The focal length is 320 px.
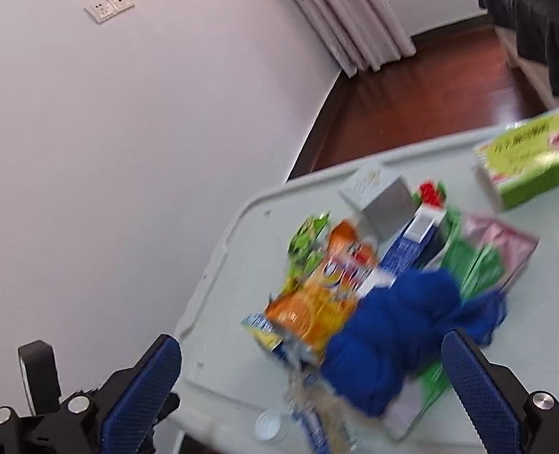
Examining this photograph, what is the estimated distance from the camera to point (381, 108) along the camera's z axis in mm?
1387

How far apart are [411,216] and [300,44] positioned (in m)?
1.535

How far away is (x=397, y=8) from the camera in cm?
151.1

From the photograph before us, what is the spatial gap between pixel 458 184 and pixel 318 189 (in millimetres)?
234

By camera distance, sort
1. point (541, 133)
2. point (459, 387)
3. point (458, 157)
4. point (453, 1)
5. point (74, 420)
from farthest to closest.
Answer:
point (453, 1) > point (458, 157) > point (541, 133) > point (459, 387) > point (74, 420)

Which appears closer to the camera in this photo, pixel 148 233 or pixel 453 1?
pixel 148 233

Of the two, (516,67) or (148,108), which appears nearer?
(148,108)

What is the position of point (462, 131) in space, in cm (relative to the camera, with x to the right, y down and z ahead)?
(62.8, -34.6, 95.4)

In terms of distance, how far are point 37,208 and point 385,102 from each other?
1.454 meters

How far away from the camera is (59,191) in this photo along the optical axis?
627 mm

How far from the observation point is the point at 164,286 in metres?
0.803

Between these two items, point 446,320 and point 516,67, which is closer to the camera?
point 446,320

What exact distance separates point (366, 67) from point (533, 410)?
6.809 ft

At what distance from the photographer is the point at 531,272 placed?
0.218 meters

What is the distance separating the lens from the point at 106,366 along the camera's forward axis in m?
0.634

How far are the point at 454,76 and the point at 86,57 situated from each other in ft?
4.791

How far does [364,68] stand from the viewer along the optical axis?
1785 millimetres

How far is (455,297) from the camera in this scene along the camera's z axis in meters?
0.186

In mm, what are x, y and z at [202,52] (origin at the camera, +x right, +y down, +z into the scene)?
(-289, -627, 1007)

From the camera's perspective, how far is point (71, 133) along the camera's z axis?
0.657m

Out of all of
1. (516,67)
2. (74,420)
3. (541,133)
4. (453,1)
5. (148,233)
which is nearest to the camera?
(74,420)

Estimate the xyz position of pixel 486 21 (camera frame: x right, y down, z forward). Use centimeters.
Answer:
(120.7, -129.5, 134.7)

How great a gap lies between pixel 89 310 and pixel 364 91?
1.647 meters
